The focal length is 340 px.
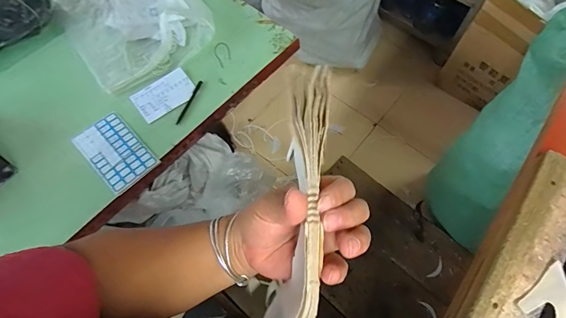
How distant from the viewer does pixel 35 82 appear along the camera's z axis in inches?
38.60

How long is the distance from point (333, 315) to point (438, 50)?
1.37 m

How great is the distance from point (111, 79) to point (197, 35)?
0.26 meters

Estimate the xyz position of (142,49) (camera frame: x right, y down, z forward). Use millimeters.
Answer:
(-392, -306, 986)

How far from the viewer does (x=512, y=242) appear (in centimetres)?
43.0

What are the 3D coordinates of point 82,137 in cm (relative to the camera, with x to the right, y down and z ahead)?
(-48.5, -5.1, 86.4)

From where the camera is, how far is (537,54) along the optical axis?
2.899ft

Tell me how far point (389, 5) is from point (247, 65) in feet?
3.79

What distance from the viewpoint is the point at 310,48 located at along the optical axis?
5.876ft

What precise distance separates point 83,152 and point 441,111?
1.75 meters

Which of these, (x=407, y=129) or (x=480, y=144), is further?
(x=407, y=129)

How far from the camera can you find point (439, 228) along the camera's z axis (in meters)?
1.39

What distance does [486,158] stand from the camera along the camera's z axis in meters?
1.06

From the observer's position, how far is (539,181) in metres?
0.46

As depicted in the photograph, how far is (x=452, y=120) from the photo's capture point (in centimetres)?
190.5

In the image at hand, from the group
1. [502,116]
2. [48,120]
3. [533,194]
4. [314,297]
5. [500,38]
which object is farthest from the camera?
[500,38]

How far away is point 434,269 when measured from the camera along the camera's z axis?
1.29 meters

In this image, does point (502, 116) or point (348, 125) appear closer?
point (502, 116)

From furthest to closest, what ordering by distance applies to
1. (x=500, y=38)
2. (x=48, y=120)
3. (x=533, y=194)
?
(x=500, y=38) > (x=48, y=120) > (x=533, y=194)

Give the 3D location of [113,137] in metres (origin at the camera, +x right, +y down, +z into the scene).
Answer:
(-0.413, -0.052, 0.868)

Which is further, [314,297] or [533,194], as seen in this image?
[533,194]

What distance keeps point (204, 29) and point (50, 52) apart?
431mm

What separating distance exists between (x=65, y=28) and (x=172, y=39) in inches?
12.05
